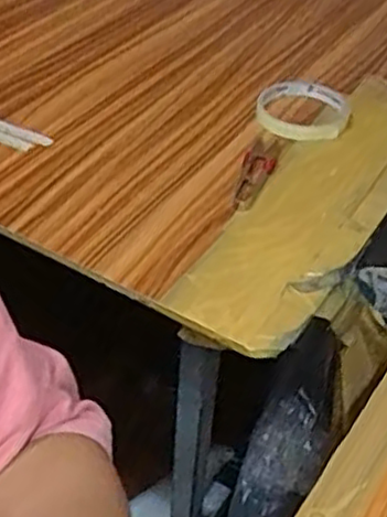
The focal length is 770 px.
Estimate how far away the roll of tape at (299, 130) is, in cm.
70.2
